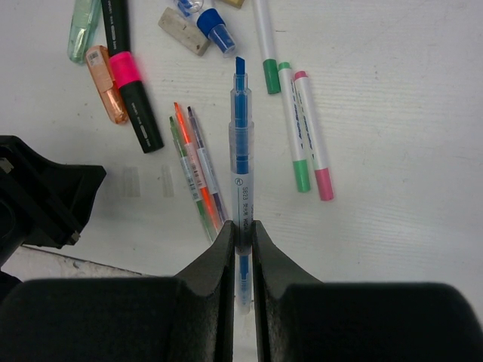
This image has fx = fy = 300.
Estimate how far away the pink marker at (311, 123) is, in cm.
27.7
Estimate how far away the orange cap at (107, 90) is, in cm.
31.1
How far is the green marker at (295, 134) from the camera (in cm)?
27.7
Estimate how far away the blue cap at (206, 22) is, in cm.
27.5
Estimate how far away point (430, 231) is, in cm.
26.7
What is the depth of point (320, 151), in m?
0.274
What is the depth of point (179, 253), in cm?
32.9
